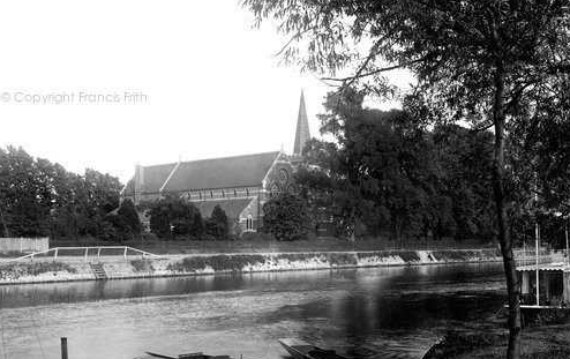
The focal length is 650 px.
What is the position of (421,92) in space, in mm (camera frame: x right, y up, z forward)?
(2559, 1619, 12312)

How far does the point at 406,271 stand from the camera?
236ft

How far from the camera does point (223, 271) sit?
209 ft

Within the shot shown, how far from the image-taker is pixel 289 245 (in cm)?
7452

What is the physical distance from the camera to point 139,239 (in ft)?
225

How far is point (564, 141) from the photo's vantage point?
1172 centimetres

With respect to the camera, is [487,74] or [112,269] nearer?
[487,74]

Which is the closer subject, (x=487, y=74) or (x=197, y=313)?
(x=487, y=74)

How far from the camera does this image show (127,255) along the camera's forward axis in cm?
5907

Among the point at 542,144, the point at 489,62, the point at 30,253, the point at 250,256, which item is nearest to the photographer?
the point at 489,62

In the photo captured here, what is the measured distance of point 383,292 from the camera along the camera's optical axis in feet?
149

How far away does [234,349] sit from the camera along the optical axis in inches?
915

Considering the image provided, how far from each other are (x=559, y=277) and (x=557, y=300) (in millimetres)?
1371

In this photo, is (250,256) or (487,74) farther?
(250,256)

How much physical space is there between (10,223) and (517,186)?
2337 inches

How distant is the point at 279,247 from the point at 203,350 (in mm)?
50343

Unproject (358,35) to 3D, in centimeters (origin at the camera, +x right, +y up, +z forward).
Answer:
(119, 235, 1071)

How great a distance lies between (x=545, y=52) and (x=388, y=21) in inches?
94.4

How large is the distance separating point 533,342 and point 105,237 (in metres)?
55.8

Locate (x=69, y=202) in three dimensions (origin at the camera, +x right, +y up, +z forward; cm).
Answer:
(-2454, -263, 7354)

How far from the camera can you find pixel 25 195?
67.4m

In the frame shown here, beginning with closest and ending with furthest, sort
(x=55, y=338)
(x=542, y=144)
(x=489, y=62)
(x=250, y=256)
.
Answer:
(x=489, y=62)
(x=542, y=144)
(x=55, y=338)
(x=250, y=256)

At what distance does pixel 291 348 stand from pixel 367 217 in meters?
58.9
